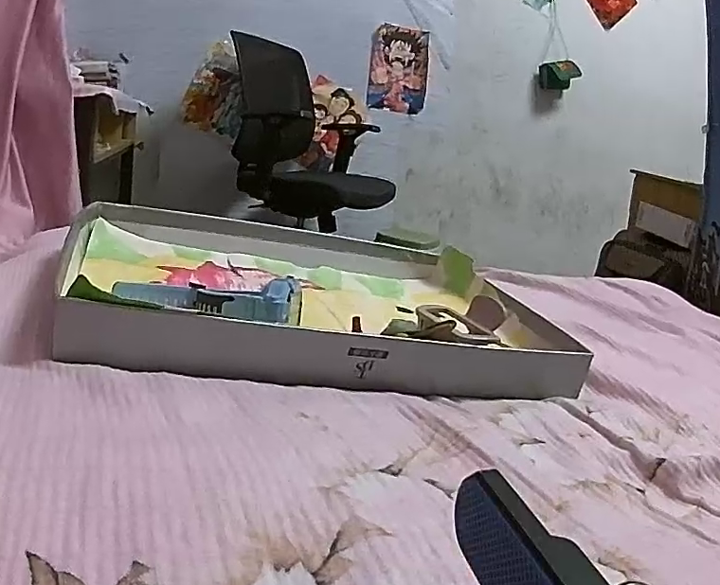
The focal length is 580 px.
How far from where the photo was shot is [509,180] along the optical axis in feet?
8.412

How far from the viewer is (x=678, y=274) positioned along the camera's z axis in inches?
60.55

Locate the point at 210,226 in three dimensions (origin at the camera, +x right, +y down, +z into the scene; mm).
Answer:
(-134, -60, 513)

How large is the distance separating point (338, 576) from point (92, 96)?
1.027m

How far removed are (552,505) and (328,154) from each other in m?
2.160

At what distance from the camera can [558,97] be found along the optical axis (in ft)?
8.286

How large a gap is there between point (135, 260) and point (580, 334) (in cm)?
41.2

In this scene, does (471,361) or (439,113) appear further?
(439,113)

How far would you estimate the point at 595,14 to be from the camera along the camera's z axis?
8.112 ft

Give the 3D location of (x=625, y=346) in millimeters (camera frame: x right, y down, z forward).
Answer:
(266, 50, 533)

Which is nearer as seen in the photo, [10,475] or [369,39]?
[10,475]

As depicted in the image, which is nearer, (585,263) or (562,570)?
(562,570)

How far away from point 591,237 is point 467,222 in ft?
2.382

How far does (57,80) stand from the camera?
3.037ft

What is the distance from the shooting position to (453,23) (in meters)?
2.304

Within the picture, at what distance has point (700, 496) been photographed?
0.850 ft

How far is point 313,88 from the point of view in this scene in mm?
2217
